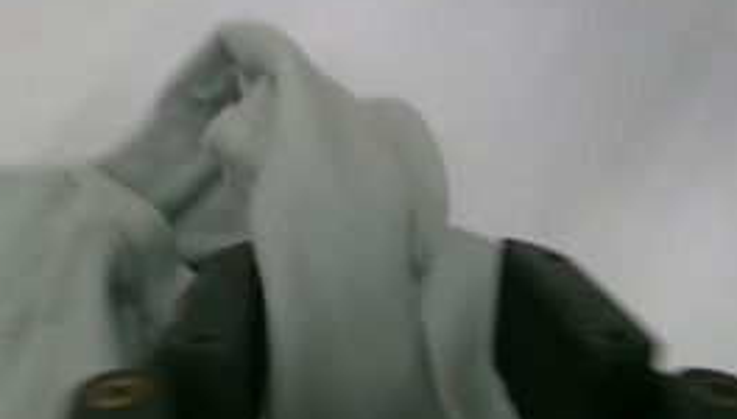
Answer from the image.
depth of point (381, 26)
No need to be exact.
Somewhere near 24 centimetres.
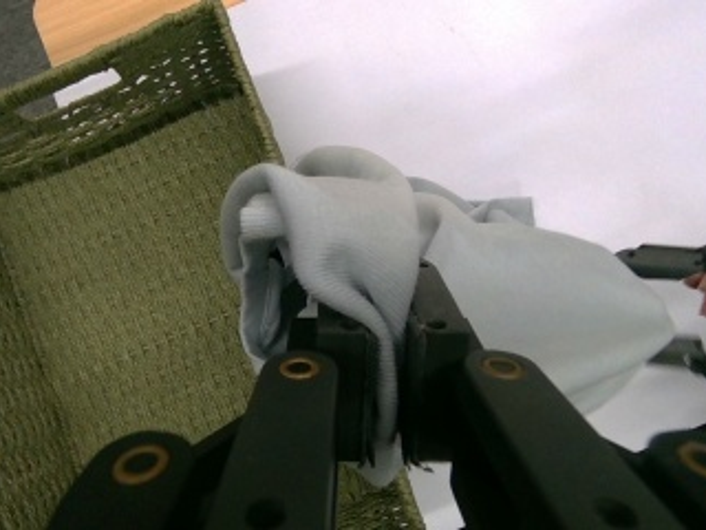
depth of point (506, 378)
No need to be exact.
Somewhere near 7 centimetres.
